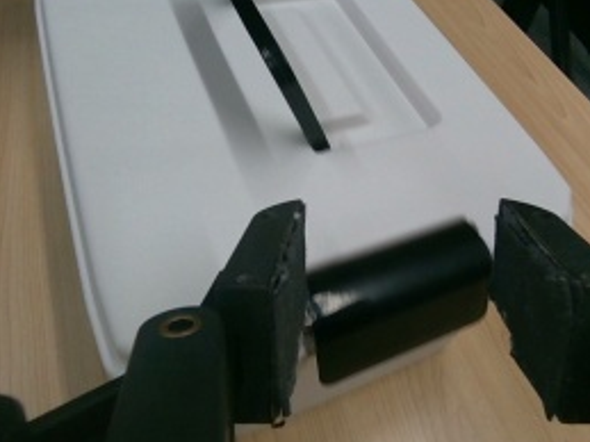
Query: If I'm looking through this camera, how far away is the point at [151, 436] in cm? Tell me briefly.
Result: Somewhere near 5.4 centimeters.
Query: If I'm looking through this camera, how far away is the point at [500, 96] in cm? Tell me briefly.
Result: Somewhere near 43.1 centimeters.
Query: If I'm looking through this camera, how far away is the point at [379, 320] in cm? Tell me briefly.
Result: Somewhere near 17.9 centimeters.
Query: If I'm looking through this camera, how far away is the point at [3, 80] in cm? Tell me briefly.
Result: Somewhere near 41.3 centimeters.
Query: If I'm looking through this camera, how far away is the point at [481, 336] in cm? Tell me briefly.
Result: Somewhere near 29.9 centimeters.
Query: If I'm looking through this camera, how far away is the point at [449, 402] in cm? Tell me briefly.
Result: Somewhere near 27.6 centimeters.
